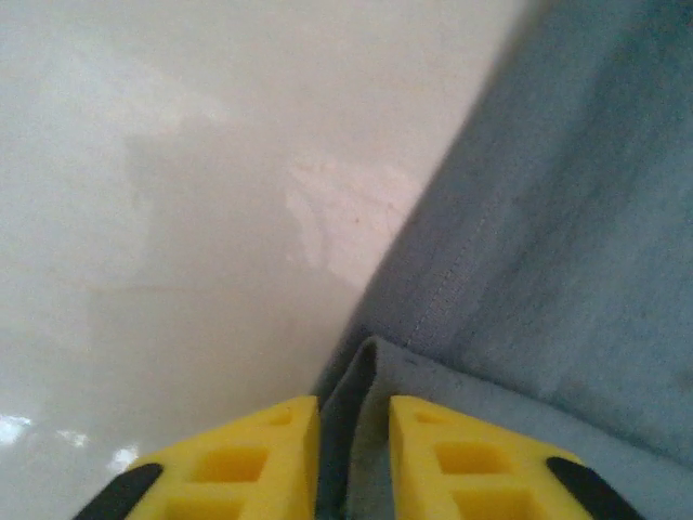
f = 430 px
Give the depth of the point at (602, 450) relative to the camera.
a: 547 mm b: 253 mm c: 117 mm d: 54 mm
c
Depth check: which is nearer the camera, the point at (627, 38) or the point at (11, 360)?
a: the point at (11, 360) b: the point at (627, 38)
a
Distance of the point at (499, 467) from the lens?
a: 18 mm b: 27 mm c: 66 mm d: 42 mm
c
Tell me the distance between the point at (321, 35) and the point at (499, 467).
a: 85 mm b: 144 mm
a
